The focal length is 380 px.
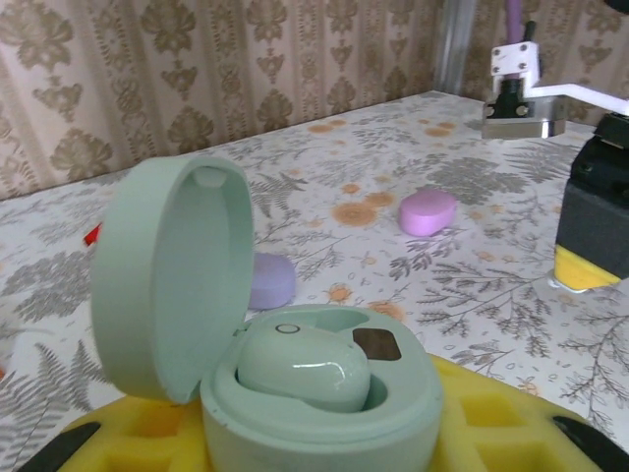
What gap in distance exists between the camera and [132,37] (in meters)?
0.45

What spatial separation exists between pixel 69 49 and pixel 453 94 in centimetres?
70.7

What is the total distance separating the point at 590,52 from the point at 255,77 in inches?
21.38

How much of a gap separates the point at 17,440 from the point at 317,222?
26.7 centimetres

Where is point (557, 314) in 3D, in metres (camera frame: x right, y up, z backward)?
(0.171, -0.055, -0.270)

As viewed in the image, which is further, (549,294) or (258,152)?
(258,152)

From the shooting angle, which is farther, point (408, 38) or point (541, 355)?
point (408, 38)

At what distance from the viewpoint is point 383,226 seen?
36.9 cm

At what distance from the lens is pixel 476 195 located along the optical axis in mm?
420

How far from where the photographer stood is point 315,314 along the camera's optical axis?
0.09 m

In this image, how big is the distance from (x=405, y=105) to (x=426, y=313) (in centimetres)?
54.1

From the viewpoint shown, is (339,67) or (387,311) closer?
(387,311)

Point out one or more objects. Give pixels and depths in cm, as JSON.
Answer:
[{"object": "closed lilac case", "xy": [270, 280], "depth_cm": 26.7}, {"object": "open mint-green charging case", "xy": [319, 441], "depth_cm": 4.6}, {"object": "pink case", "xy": [429, 210], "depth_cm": 34.4}]

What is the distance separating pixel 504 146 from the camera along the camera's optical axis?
540mm

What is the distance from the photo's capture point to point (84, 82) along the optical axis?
43.8 cm

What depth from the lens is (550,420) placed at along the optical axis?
0.194 ft

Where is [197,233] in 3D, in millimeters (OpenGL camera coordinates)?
(-23, 1, -74)

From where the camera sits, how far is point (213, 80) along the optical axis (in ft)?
1.74
